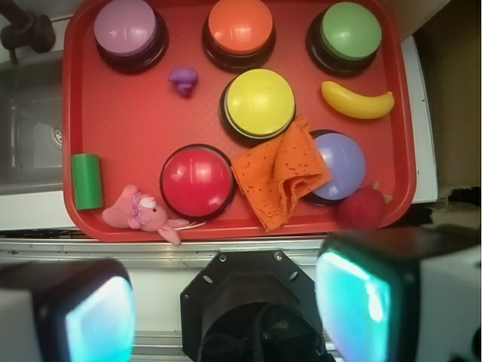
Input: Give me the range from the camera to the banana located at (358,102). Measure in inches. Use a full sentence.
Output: Seen from the camera, the banana located at (358,102) lies at a depth of 10.9 inches.
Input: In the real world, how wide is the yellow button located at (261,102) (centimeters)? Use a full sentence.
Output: Width-wise, the yellow button located at (261,102) comes in at 8.1 centimeters.
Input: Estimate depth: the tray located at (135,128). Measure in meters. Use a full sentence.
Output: The camera sees the tray located at (135,128) at a depth of 0.293 meters.
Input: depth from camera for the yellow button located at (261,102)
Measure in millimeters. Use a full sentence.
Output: The camera is separated from the yellow button located at (261,102) by 261 millimeters.
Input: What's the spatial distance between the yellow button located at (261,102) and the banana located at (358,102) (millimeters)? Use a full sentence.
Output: The direct distance between the yellow button located at (261,102) and the banana located at (358,102) works out to 114 millimeters.
